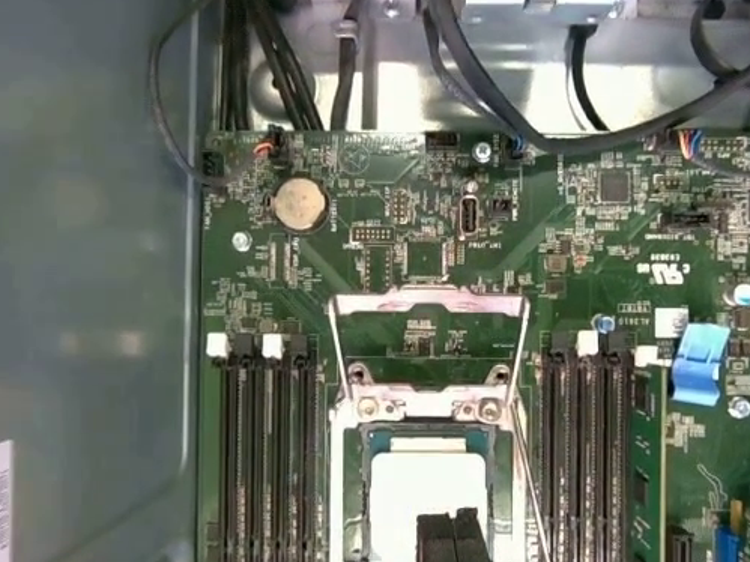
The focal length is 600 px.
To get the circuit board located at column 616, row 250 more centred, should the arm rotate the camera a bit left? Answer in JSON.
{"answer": "no"}
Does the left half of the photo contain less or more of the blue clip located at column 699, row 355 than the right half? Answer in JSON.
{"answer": "less"}
